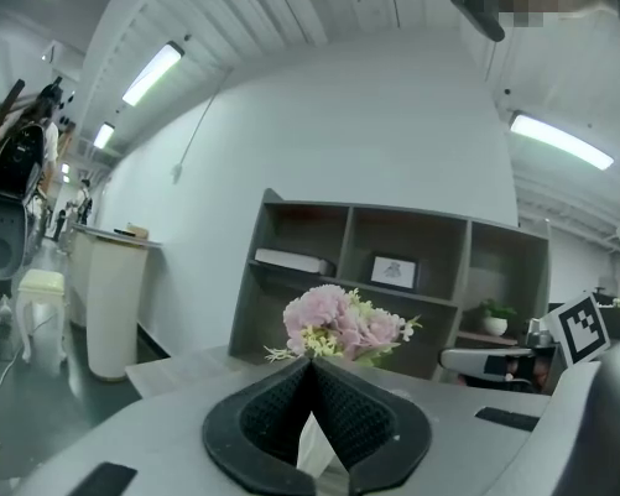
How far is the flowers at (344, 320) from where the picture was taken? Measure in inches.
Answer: 7.6 inches
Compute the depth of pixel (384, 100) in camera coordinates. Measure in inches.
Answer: 28.2 inches
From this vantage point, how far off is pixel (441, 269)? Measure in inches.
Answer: 19.8 inches
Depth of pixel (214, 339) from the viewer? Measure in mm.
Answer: 762 millimeters
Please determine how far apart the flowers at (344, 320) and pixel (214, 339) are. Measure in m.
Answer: 0.828 meters
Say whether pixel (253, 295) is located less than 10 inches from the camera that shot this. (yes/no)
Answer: no
